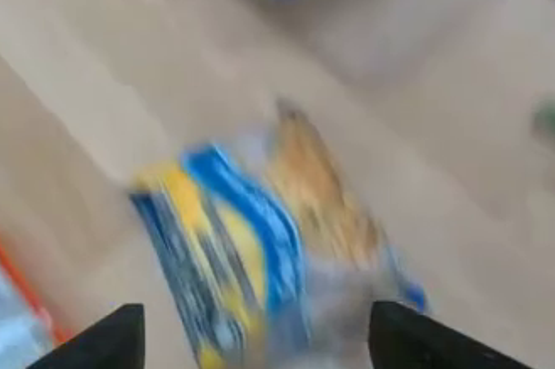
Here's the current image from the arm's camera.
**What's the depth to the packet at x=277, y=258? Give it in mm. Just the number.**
262

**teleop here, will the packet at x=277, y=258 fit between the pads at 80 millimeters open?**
No

